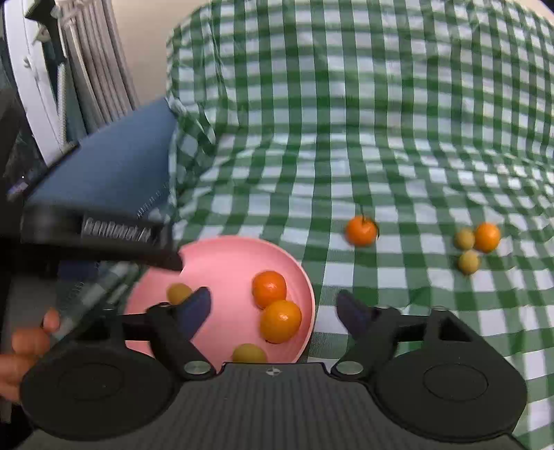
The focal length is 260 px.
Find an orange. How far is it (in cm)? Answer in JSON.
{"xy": [281, 317], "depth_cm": 21.3}
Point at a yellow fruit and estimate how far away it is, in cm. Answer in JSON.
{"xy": [247, 352], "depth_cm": 19.8}
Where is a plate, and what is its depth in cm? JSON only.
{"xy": [224, 264], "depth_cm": 29.8}
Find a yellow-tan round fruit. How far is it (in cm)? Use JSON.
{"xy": [464, 239], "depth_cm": 26.1}
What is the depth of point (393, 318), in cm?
8.1
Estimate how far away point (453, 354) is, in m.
0.052
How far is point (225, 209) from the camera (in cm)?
39.0
